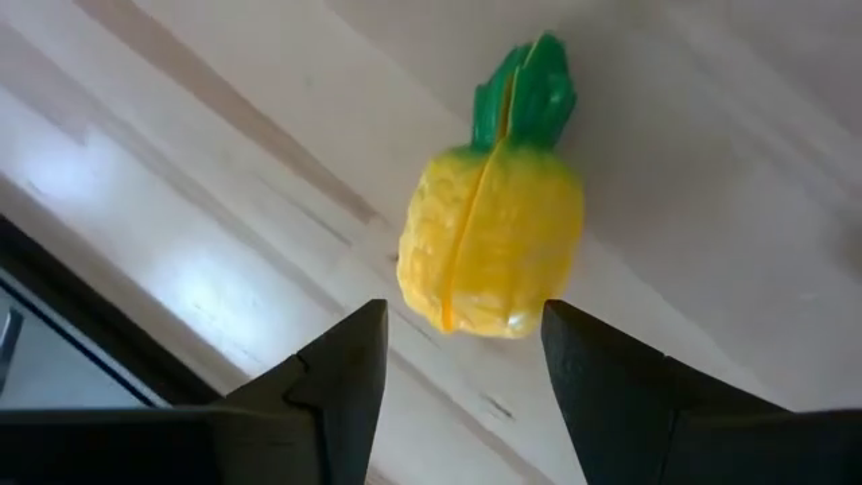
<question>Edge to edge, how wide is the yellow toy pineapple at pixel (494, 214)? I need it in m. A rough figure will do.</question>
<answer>That'd be about 0.04 m.</answer>
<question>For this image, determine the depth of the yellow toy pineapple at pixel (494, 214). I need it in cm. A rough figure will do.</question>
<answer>The camera is 11 cm from the yellow toy pineapple at pixel (494, 214).</answer>
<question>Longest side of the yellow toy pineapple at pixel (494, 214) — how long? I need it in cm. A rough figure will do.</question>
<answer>8 cm.</answer>
